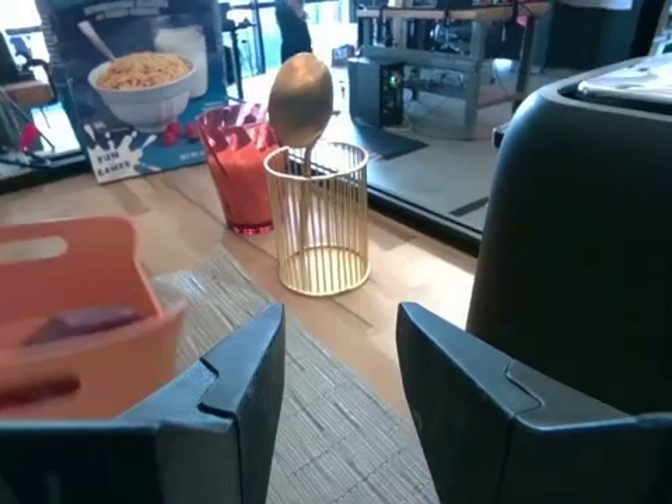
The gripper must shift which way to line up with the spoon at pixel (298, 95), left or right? left
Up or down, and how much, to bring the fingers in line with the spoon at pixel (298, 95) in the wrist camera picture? up 4.6 centimetres
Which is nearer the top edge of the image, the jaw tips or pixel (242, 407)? the jaw tips
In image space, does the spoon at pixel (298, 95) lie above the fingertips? yes
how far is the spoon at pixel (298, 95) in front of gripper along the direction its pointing about 21.2 centimetres
